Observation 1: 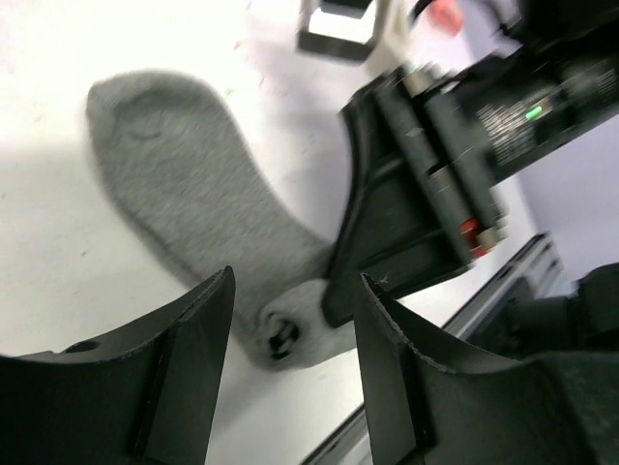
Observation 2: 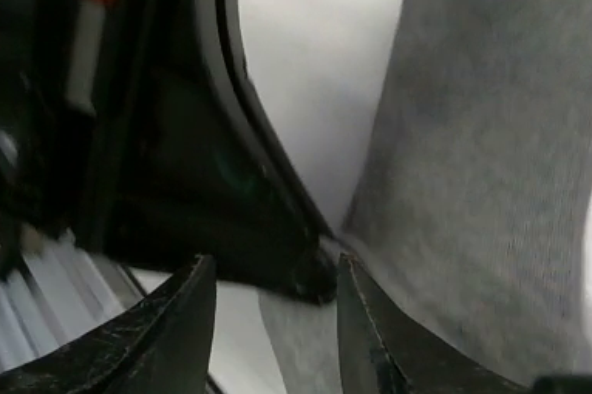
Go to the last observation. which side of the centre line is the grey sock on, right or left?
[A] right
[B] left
[A] right
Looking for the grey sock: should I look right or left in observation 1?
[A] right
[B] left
[B] left
